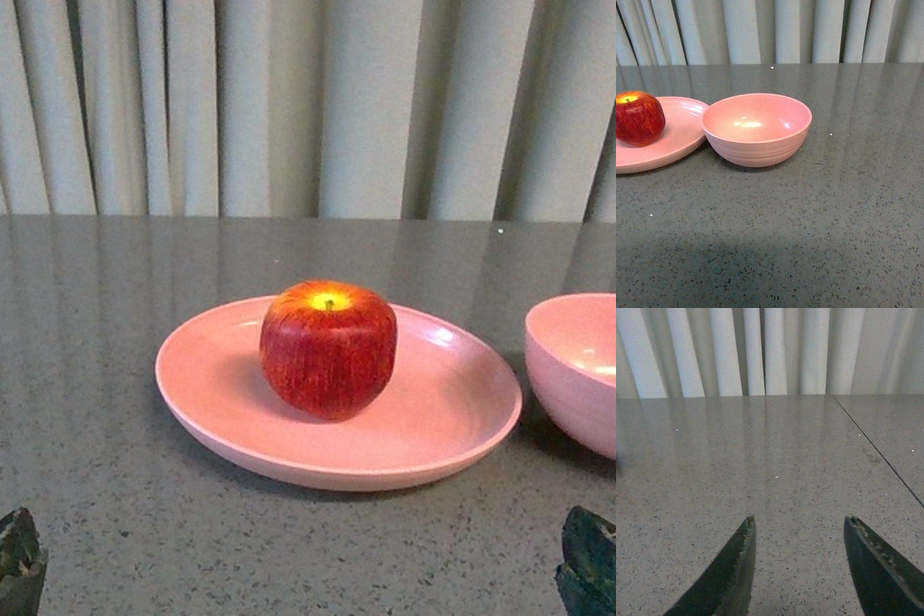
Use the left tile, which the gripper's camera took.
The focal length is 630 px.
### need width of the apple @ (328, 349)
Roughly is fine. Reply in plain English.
I'd put it at 7 cm.

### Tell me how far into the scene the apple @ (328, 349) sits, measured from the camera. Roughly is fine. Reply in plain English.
Somewhere near 30 cm.

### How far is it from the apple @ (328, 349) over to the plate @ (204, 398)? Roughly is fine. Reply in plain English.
About 8 cm, straight-line.

